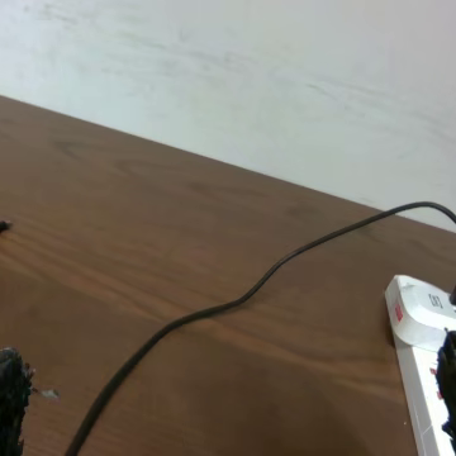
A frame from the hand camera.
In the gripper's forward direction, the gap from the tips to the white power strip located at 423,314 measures 195 mm.
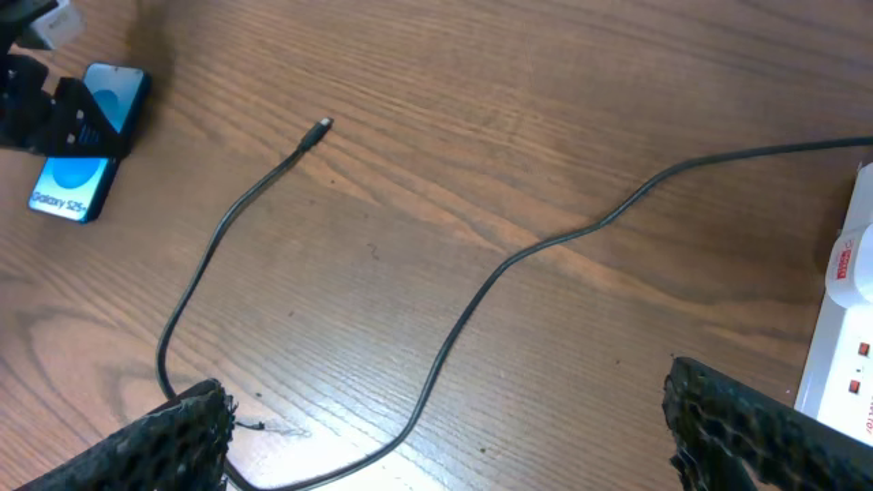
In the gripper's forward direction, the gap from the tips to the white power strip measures 120 mm.
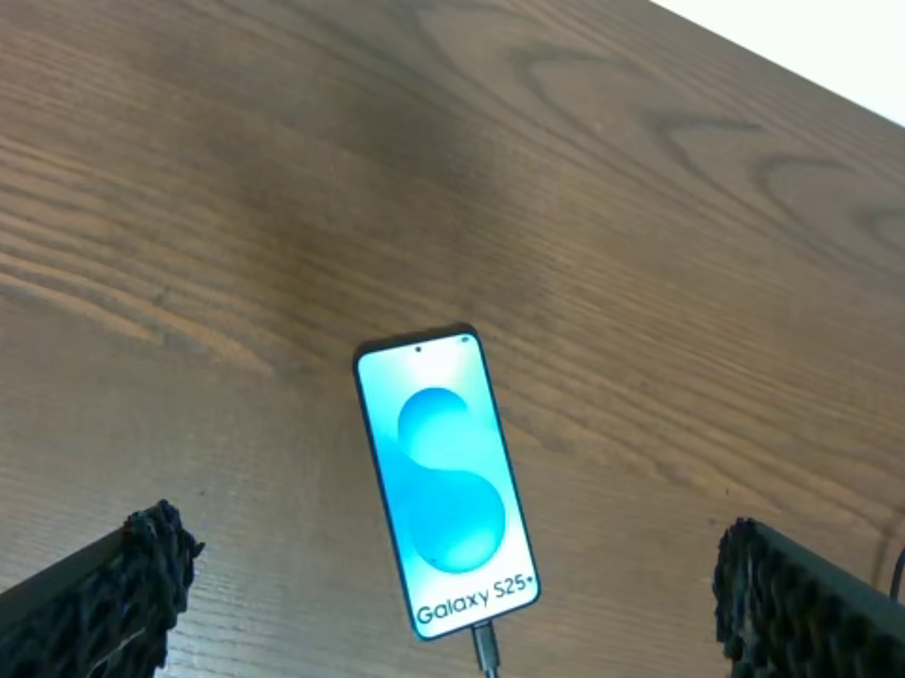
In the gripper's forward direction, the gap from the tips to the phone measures 197 mm.
